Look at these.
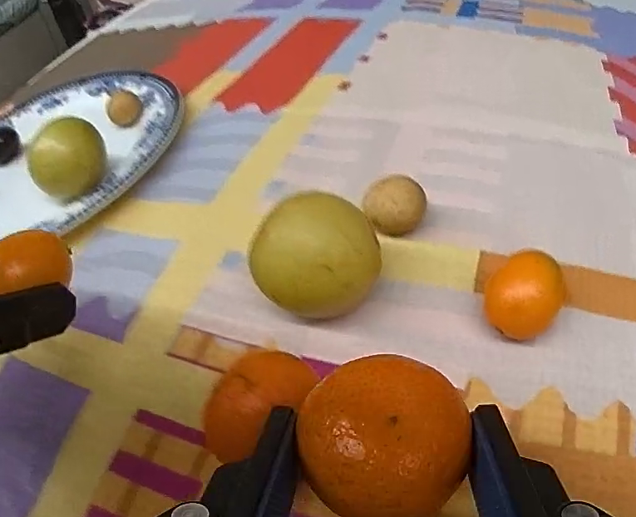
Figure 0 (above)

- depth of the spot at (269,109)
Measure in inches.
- About 13.1in from the camera.
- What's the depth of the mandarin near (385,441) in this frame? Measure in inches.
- 3.7in from the camera.
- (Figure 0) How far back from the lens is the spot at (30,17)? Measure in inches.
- Somewhere near 66.5in.
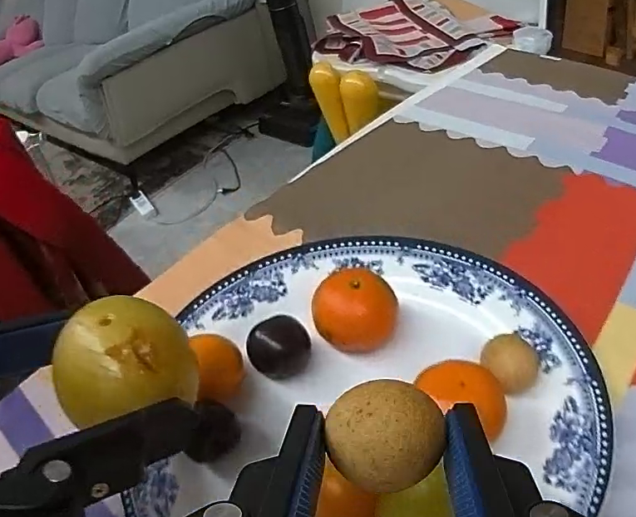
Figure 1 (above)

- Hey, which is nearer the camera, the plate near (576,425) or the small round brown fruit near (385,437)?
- the small round brown fruit
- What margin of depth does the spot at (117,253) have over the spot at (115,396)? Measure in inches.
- It's 13.0in deeper.
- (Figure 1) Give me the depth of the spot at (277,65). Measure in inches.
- Approximately 82.3in.
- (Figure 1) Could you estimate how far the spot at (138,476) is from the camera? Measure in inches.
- The spot at (138,476) sits about 4.9in away.
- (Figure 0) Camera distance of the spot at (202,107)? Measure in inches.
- Approximately 13.7in.
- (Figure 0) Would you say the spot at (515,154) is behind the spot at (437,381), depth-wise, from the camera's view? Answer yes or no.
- Yes.
